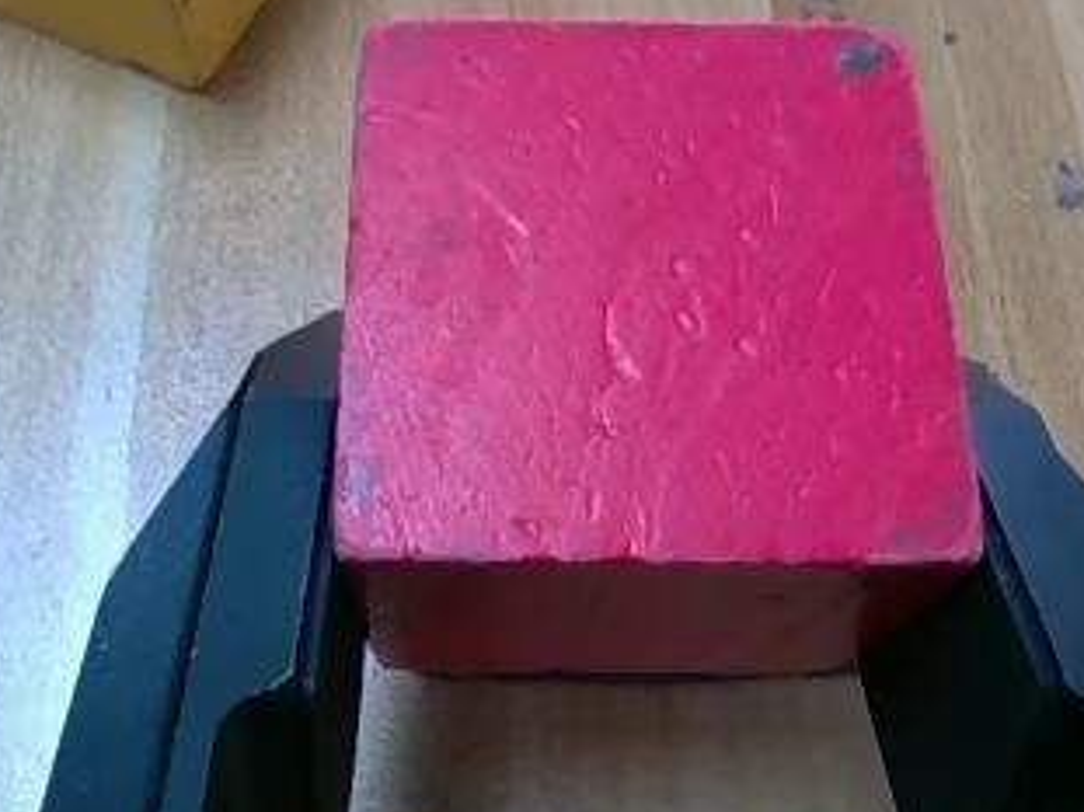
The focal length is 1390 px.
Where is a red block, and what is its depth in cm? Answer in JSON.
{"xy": [657, 426], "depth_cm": 9.1}
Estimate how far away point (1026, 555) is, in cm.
9.1
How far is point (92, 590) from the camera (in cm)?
14.7
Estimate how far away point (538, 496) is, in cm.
8.9
